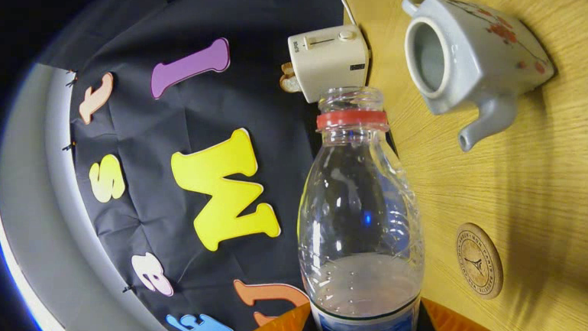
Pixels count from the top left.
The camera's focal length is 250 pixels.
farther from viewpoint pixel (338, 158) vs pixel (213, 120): Pixel (213, 120).
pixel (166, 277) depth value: 0.77 m.
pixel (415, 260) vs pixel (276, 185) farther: Pixel (276, 185).
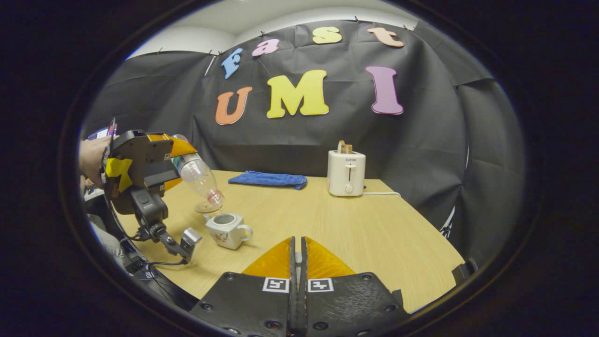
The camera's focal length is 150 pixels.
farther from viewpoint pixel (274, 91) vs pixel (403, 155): Pixel (274, 91).
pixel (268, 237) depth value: 0.29 m.
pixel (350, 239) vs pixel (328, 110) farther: Pixel (328, 110).
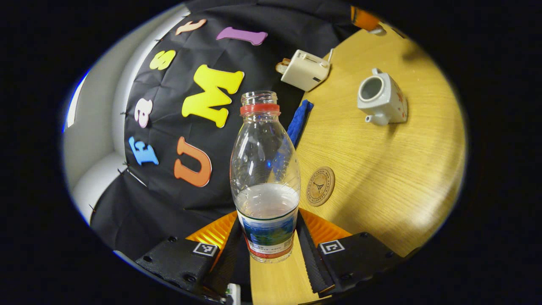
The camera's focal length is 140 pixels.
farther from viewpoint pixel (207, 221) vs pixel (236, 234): Pixel (207, 221).
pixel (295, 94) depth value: 0.59 m.
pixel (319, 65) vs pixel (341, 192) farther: Pixel (319, 65).
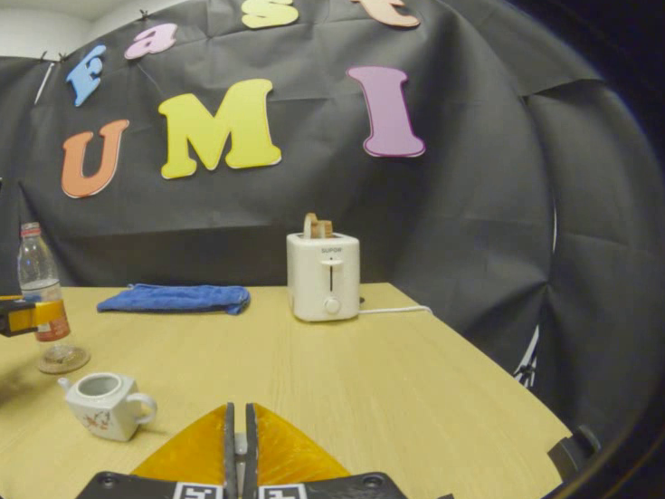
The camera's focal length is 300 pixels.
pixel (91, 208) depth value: 0.69 m.
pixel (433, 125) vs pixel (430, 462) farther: Pixel (433, 125).
